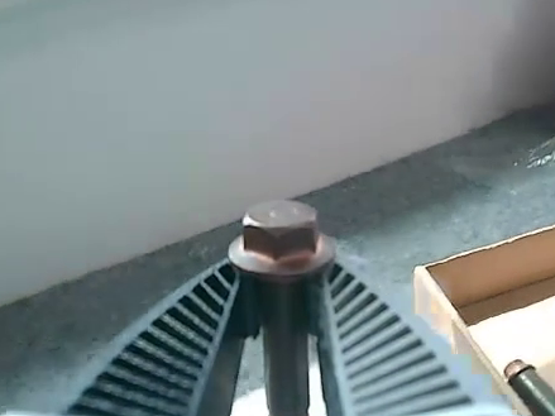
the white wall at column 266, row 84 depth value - 19.6 inches
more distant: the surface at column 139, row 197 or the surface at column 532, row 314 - The surface at column 139, row 197
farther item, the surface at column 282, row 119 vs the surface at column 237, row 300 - The surface at column 282, row 119
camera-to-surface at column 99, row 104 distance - 17.5 inches
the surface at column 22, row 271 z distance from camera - 19.0 inches
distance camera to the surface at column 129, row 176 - 19.0 inches
